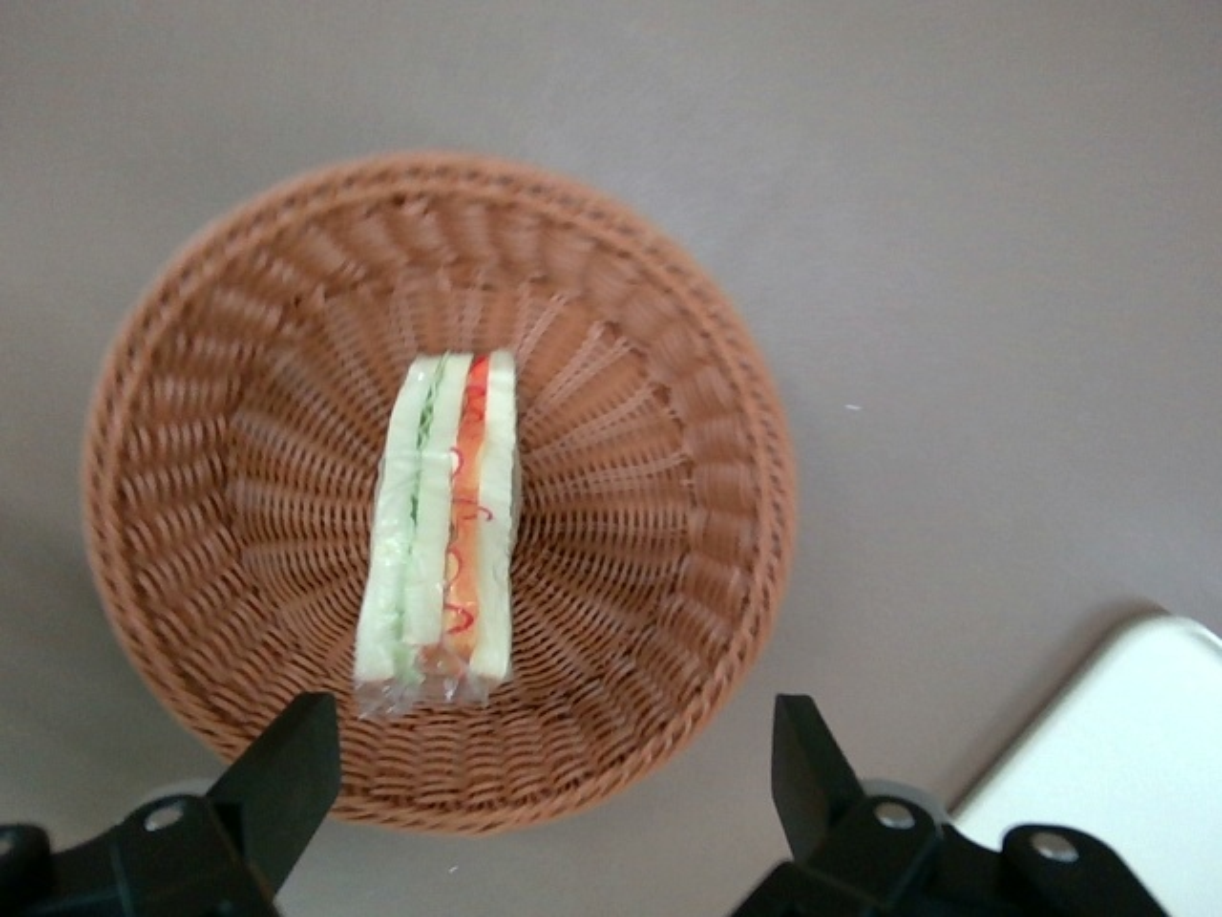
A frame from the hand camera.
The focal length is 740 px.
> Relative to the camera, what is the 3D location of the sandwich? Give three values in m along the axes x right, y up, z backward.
[-0.061, -0.020, -0.263]
